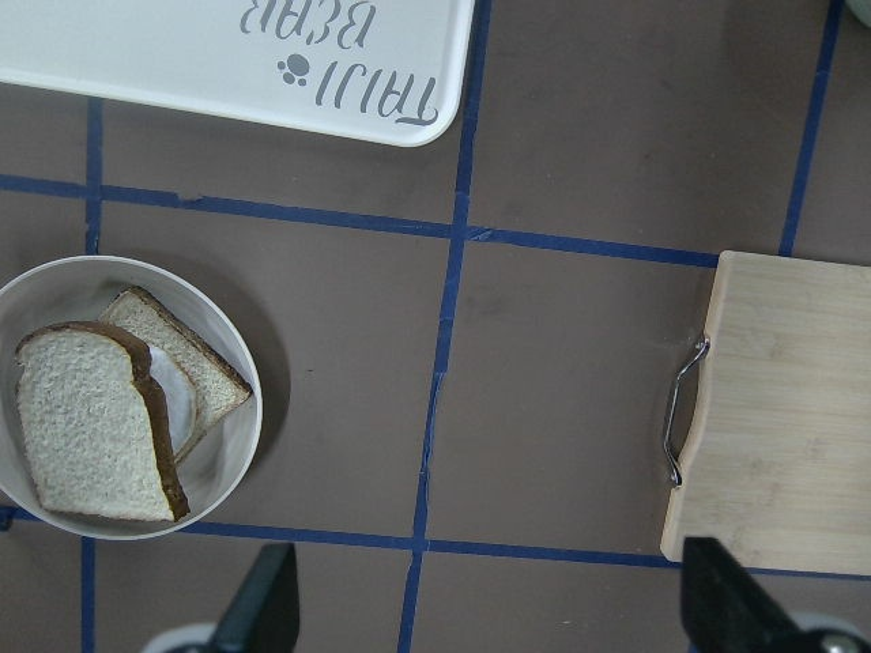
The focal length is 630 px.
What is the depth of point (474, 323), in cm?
45.1
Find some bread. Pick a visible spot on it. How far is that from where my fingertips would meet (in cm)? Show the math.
Where the fingertips would meet: at (484, 554), depth ~ 16.0 cm
Bread: at (91, 404), depth ~ 40.1 cm
Forward = object depth - fingertip depth = 40.1 - 16.0 = 24.1 cm
Right of the fingertips ~ -23.2 cm
Down from the fingertips ~ -0.8 cm
Distance = sqrt(forward**2 + right**2 + down**2) = sqrt(24.1**2 + (-23.2)**2 + (-0.8)**2) = 33.5 cm
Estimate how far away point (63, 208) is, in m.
0.42
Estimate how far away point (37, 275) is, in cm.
40.6
